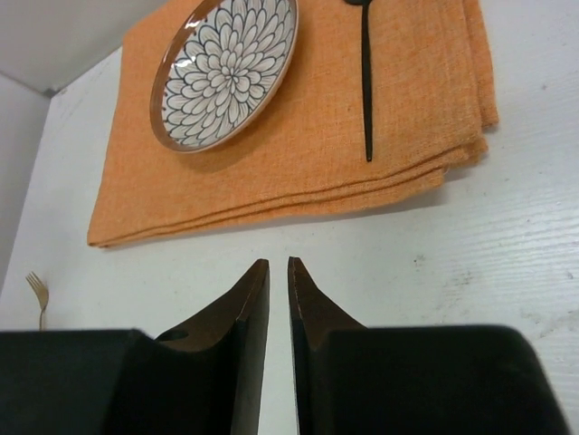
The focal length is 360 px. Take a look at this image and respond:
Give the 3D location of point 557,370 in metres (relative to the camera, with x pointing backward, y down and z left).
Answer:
(-0.184, 0.078, -0.139)

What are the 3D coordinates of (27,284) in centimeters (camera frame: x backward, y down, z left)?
(-57.3, 10.4, 42.8)

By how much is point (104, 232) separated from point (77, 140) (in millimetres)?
280

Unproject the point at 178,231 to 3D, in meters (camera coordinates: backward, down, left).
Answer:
(-0.368, 0.012, 0.116)

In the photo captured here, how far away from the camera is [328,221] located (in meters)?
0.287

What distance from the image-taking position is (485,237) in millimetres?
221

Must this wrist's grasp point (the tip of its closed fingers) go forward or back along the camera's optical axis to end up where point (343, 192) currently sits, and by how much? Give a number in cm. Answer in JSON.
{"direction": "forward", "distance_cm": 11.6}

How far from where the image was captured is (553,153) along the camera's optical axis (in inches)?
8.36

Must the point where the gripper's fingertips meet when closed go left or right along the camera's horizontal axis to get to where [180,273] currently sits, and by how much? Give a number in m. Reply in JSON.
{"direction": "left", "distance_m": 0.110}

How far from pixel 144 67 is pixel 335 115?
34.0 centimetres

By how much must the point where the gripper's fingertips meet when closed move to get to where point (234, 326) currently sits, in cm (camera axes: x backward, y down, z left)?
(7.0, 0.4, 0.7)

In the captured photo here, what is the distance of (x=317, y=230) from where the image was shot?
29.1 centimetres

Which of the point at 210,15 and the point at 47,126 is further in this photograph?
the point at 47,126

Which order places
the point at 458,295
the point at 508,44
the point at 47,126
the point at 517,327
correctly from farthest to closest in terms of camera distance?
the point at 47,126, the point at 508,44, the point at 458,295, the point at 517,327

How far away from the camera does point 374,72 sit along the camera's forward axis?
11.31 inches

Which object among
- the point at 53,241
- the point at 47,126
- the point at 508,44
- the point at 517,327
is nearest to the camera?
the point at 517,327

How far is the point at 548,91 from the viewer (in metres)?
0.223

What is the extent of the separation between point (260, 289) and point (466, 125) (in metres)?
0.176

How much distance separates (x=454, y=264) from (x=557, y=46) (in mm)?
154

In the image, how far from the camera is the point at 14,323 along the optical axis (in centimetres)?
56.1

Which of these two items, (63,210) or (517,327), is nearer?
(517,327)

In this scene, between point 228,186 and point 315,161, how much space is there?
95mm

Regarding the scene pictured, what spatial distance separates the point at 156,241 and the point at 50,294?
245mm

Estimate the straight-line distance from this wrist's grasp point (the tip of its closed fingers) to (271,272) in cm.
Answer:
15.8

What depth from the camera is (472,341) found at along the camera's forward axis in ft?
0.109

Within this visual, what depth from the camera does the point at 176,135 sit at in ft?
1.265

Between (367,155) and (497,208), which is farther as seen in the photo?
(367,155)
